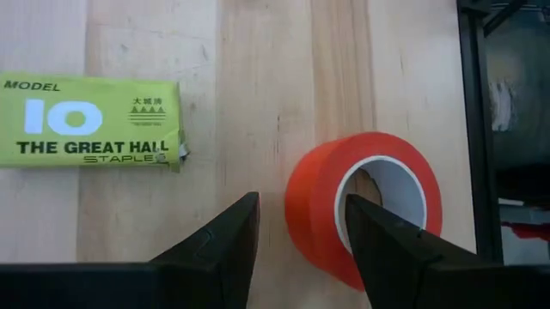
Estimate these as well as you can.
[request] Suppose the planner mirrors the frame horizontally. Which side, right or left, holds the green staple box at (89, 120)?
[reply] right
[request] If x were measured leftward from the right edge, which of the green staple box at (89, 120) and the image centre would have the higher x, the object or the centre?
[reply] the object
